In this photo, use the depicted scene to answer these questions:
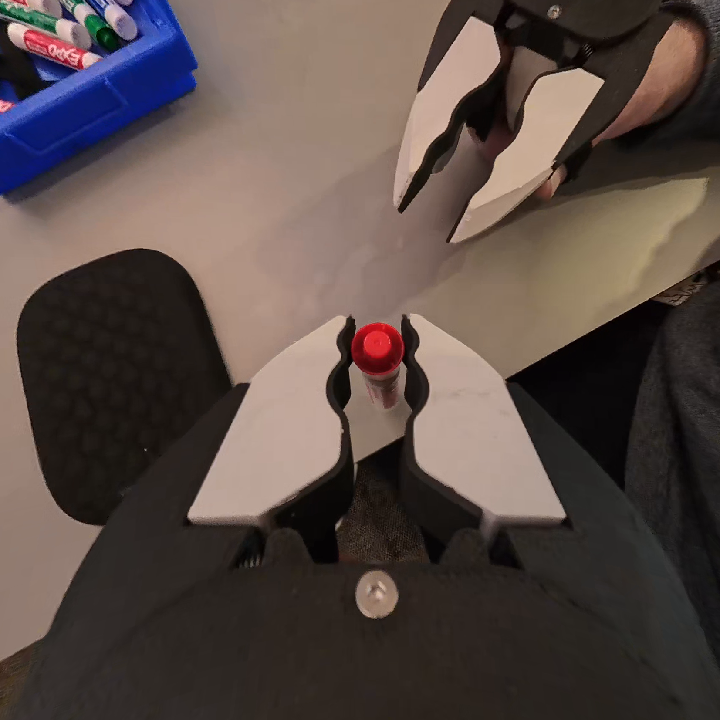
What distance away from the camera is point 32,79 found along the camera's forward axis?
0.310 meters

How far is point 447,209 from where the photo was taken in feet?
0.869

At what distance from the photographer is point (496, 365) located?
24.1 cm

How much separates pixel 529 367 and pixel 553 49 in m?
0.193

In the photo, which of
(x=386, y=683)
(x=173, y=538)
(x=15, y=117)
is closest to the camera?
(x=386, y=683)

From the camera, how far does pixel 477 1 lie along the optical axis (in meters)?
0.159

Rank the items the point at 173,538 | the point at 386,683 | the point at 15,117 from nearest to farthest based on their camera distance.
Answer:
1. the point at 386,683
2. the point at 173,538
3. the point at 15,117

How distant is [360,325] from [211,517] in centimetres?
20.1

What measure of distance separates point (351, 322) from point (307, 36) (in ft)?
1.088

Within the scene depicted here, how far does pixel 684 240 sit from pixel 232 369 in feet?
1.131

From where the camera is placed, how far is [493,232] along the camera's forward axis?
0.258m

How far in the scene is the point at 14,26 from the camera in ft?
0.992

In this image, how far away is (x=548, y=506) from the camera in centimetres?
6.2

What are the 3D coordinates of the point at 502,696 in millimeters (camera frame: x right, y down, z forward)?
(16, 38, 40)

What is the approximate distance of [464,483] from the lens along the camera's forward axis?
6.6cm

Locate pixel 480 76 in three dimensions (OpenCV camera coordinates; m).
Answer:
(0.058, -0.137, 0.161)

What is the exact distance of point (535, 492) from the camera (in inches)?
2.53

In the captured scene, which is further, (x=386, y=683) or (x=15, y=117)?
(x=15, y=117)

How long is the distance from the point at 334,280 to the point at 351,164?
10.0 centimetres

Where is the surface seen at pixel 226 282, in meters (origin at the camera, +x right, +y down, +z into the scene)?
(-0.101, -0.060, 0.271)

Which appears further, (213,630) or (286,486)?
(286,486)

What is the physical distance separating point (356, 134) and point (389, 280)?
0.130 m
